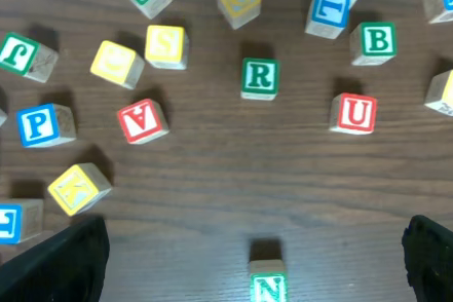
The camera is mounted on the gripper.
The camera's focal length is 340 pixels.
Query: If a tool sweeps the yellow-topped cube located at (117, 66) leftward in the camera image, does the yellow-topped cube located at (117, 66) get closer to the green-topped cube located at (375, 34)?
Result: no
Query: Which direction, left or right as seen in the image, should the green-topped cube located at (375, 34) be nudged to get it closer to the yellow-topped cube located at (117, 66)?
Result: left
